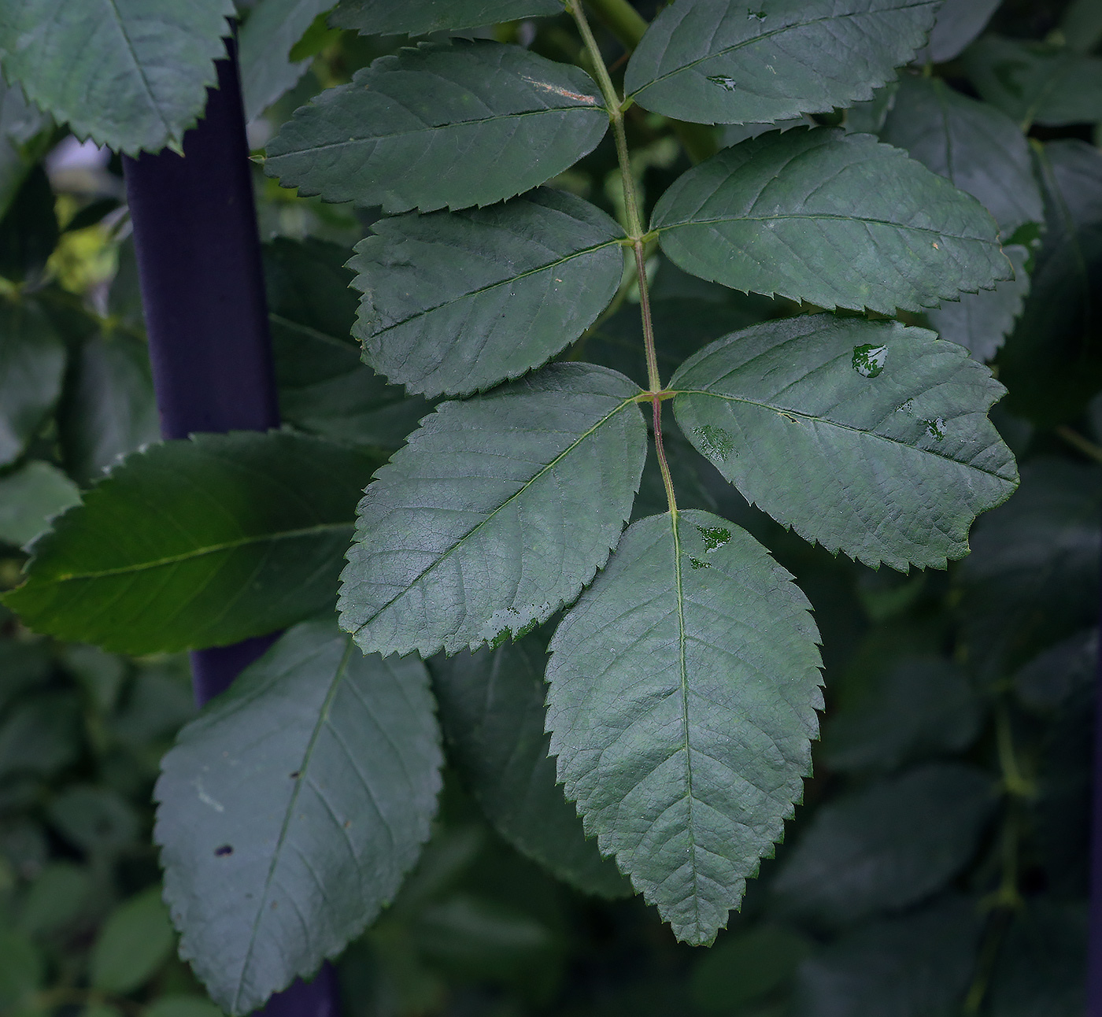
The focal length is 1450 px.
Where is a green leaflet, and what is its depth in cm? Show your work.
Pixel: (685, 710)
Opposite edges: (685, 941), (689, 512)
Apparent span = √((689 − 685)² + (941 − 512)²) = 429 px
Actual span ≈ 4.7 cm
Depth = focal length × actual span / apparent span = 1450 × 4.7 / 429 = 15.9 cm
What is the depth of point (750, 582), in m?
0.16
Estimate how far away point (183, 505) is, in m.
0.19
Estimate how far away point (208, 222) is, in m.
0.18
